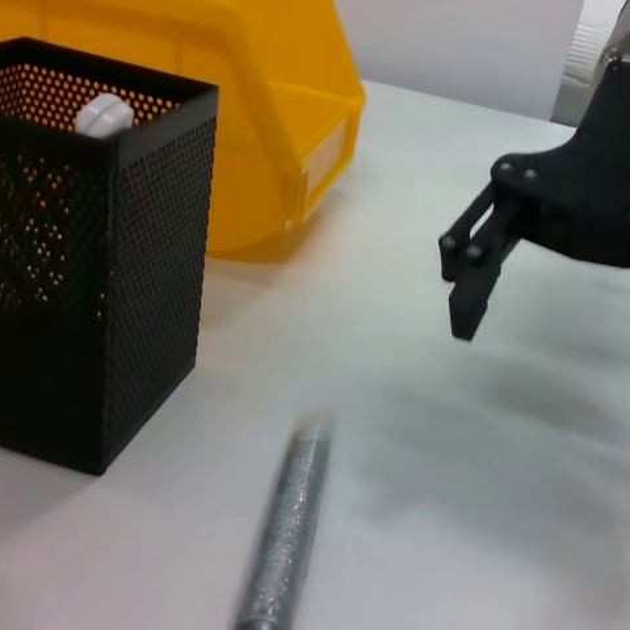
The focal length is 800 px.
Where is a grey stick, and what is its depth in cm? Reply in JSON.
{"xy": [284, 526], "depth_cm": 23.4}
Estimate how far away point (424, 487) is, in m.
0.28
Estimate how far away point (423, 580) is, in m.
0.24
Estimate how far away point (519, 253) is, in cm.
46.8
